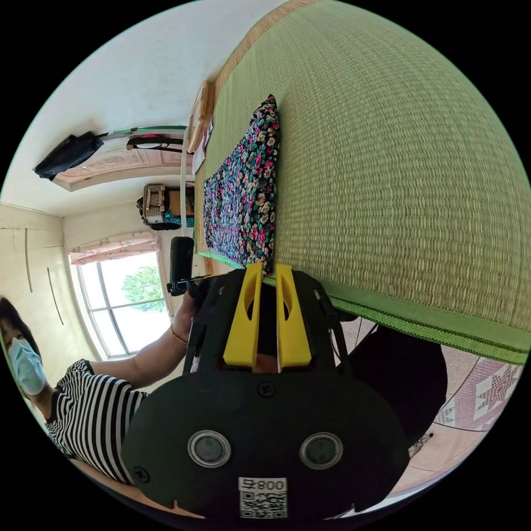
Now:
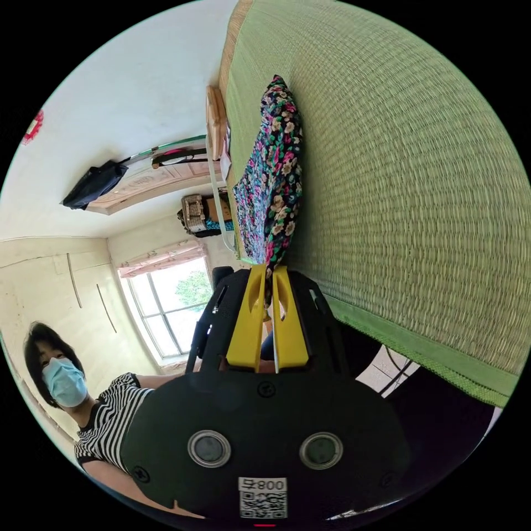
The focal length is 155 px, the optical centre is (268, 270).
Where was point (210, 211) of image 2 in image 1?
[171, 203]
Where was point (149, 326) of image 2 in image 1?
[95, 321]
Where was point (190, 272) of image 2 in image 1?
[139, 267]
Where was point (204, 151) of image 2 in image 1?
[180, 142]
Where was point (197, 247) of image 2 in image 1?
[151, 240]
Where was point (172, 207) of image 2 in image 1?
[134, 193]
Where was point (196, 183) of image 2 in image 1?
[162, 173]
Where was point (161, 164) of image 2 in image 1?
[135, 146]
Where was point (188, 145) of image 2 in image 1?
[166, 132]
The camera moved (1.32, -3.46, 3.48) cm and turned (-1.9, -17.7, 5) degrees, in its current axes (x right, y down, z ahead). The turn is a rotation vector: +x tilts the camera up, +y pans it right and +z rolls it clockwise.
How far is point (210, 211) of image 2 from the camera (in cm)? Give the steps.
Same point in image 1: (171, 203)
Lens distortion: too large to triangulate
Depth by eye ≈ 167.8 cm
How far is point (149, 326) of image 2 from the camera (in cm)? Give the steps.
Same point in image 1: (95, 321)
Lens distortion: too large to triangulate
Depth by eye ≈ 231.0 cm
